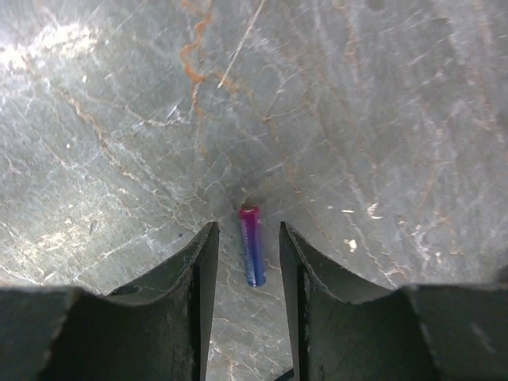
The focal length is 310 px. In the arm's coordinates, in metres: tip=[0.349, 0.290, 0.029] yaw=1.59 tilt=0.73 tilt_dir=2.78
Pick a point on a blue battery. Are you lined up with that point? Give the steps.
Blue battery: at (249, 213)
Going straight down, the gripper lands at: (242, 223)
Gap right in the image ≈ 0.003 m
Gap up in the image ≈ 0.005 m
Image right, in the arm's axes = (cos(yaw), sin(yaw)) = (cos(1.59), sin(1.59)) = (-0.019, 1.000)
Image up, in the arm's axes = (-sin(yaw), cos(yaw)) = (-1.000, -0.019)
Move = gap right × image right + gap up × image up = 0.003 × (-0.019, 1.000) + 0.005 × (-1.000, -0.019) = (-0.005, 0.003) m
New position = tip + move = (0.349, 0.290) + (-0.005, 0.003) = (0.344, 0.293) m
Distance to move = √((-0.005)² + 0.003²) = 0.006 m
Lined up (within 0.02 m)? 0.006 < 0.02, so yes
